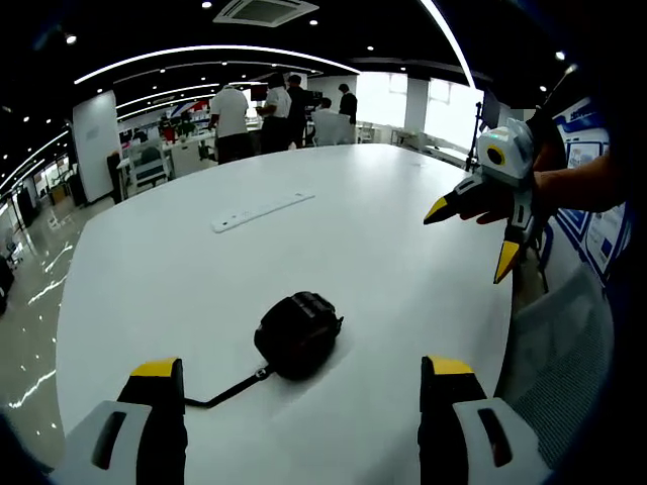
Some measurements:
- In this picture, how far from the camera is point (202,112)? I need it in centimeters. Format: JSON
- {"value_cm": 421.1}
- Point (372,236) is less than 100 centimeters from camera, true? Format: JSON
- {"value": true}
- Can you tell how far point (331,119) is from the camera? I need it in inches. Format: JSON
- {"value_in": 60.1}
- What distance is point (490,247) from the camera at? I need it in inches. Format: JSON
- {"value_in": 17.3}
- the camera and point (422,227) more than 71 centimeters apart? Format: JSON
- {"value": false}
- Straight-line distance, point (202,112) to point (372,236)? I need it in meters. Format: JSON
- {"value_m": 6.054}
